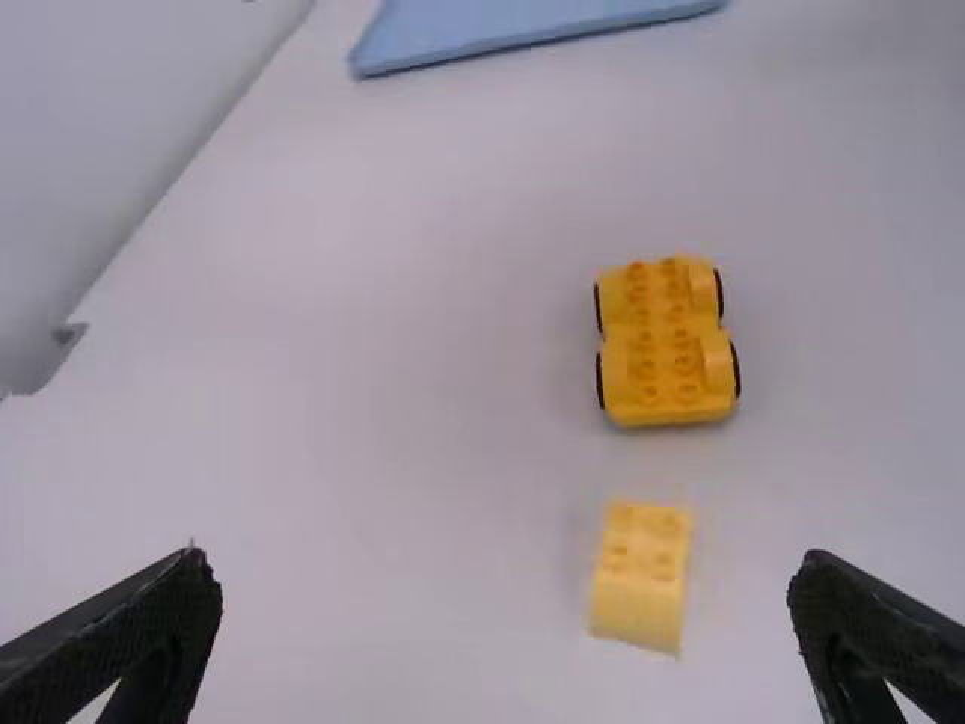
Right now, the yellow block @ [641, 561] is 134 mm from the gripper tips.
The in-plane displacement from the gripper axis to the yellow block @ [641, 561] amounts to 52 mm to the right and 84 mm down.
